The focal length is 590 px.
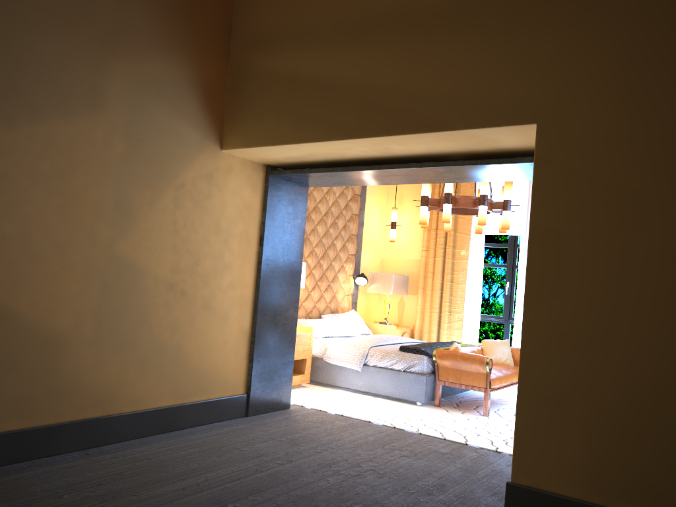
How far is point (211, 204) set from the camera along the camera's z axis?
4.63 metres

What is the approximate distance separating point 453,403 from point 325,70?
394 centimetres

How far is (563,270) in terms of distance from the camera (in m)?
3.16

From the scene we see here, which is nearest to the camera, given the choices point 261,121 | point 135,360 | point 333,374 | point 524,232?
point 135,360

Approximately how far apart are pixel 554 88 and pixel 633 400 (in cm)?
172

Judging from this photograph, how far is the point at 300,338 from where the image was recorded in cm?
651

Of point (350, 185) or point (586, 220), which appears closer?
point (586, 220)

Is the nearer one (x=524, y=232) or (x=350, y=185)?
(x=350, y=185)

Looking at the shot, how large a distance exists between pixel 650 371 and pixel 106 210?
11.0 feet

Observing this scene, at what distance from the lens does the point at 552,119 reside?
326 cm

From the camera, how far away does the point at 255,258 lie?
5.09m

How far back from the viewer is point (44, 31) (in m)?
3.46

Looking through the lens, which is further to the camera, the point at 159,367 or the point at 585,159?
the point at 159,367

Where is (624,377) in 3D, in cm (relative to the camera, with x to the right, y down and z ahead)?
(145, 56, 296)

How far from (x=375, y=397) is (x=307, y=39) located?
3826 mm

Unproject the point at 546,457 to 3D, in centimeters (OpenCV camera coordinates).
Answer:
(112, 103, 314)

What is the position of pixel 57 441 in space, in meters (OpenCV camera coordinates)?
(-1.75, 1.09, 3.64)

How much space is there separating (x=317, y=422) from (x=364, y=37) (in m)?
3.13

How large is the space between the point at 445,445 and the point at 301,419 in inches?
50.0

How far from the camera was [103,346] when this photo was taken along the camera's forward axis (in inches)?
153

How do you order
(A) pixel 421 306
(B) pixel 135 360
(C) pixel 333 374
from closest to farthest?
(B) pixel 135 360 → (C) pixel 333 374 → (A) pixel 421 306

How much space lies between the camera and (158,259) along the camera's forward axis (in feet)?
13.9

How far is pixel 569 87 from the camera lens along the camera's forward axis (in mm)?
3217
